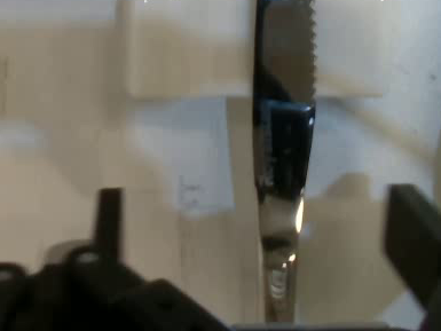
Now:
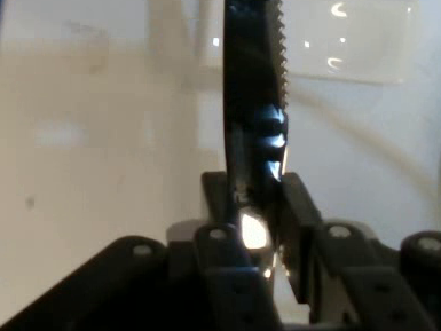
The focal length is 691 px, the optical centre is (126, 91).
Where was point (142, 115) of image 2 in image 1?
[61, 158]
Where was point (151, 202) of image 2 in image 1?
hidden
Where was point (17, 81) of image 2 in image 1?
out of view
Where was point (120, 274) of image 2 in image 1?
on the gripper
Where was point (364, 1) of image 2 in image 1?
out of view
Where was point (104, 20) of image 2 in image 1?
[0, 42]
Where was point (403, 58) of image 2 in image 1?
[382, 62]
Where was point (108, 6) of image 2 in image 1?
[2, 24]
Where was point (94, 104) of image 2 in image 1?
out of view
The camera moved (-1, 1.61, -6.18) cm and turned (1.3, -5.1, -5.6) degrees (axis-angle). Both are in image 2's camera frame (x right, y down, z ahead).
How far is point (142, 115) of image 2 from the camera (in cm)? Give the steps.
Match in image 1: (61, 158)
Lens distortion: small
With the camera's turn undone = (61, 158) rotated by (-1.3, 5.1, 5.6) degrees = (116, 170)
Parallax in y = 170 − 115 = 55 px
Pixels from centre = 170 − 91 = 79 px
Depth = (focal length × move down − pixels from centre × move ahead) ÷ parallax = (691 × 1.61 − 79 × (-6.18)) ÷ 55 = (1112.51 − (-488.22)) ÷ 55 = 1600.73 ÷ 55 = 29.1 cm
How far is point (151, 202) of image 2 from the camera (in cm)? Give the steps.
Match in image 1: hidden, so can't triangulate
Estimated depth ≈ 29.0 cm
